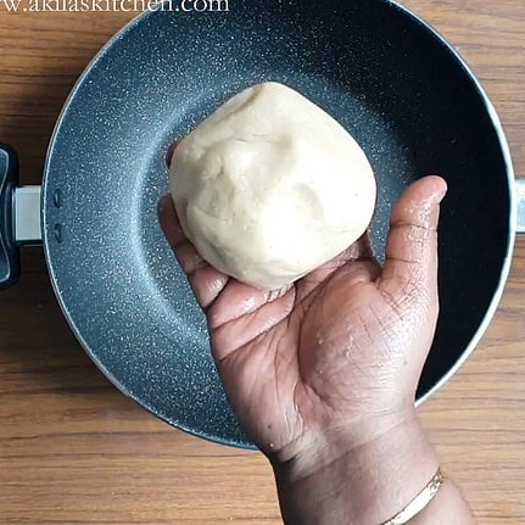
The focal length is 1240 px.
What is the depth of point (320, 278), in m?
0.66
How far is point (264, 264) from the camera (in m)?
0.62
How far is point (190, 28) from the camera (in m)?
0.72
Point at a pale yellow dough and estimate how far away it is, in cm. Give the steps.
Pixel: (271, 188)
Edges: (171, 163), (373, 210)
Span in pixels = √((373 - 171)² + (210 - 163)²) = 207 px
Actual span ≈ 10.3 cm
Distance from the camera = focal length × actual span / span in pixels = 1240 × 10.3 / 207 = 61.7 cm
